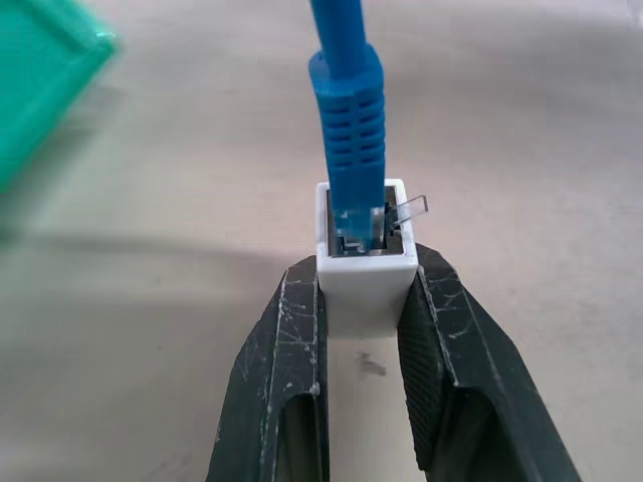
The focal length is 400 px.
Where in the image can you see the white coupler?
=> (364, 282)
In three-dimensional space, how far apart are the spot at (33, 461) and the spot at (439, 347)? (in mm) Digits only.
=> 96
